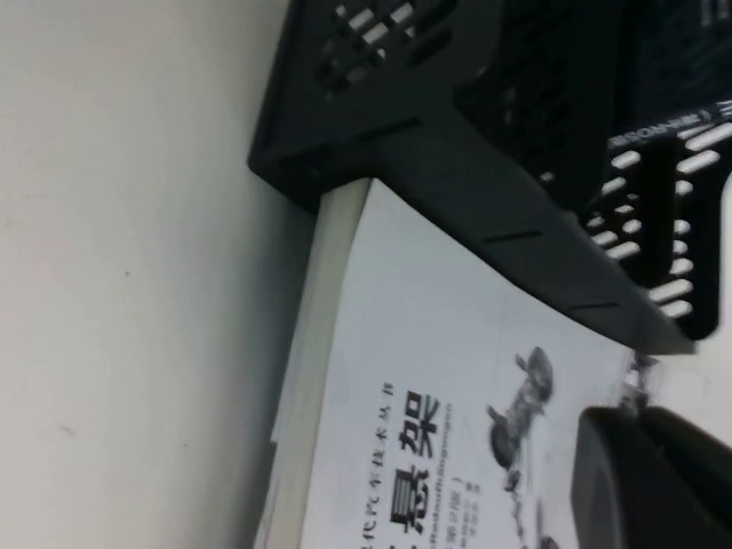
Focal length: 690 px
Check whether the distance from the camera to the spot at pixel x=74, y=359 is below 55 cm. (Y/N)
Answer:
Y
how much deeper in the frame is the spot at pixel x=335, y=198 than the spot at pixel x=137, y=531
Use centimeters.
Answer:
roughly 4.9 cm
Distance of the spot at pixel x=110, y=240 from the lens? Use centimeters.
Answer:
roughly 24.0 cm
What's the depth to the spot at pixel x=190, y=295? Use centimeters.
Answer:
roughly 26.3 cm
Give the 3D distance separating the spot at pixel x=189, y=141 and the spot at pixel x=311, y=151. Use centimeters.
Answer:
roughly 4.9 cm
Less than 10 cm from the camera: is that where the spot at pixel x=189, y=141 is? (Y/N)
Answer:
N
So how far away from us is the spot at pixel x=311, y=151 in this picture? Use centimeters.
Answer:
roughly 26.8 cm
